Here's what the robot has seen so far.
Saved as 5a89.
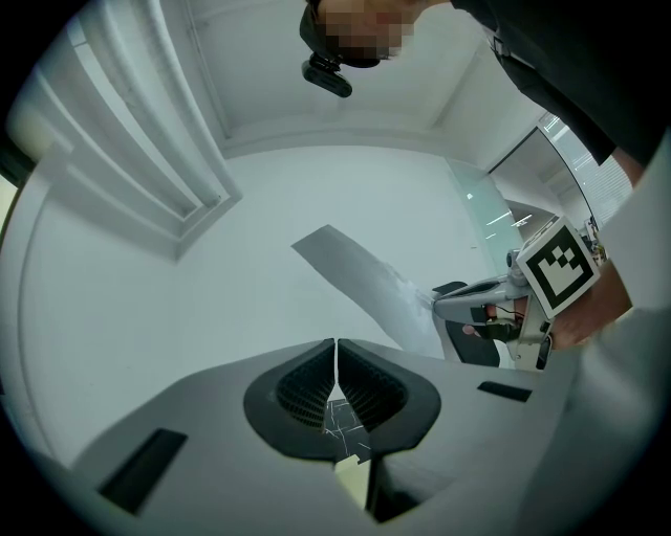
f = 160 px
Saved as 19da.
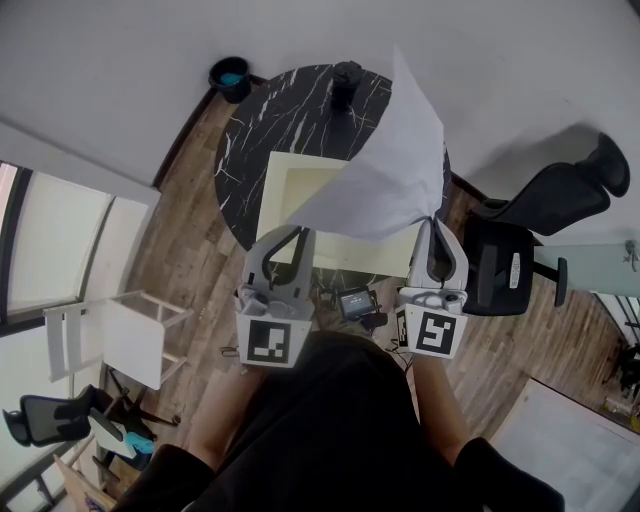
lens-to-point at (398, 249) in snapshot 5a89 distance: 1066 millimeters.
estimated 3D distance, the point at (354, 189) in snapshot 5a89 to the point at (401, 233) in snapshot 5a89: 499 millimeters.
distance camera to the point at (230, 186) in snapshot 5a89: 906 millimeters.
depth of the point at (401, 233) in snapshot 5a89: 1102 millimeters.
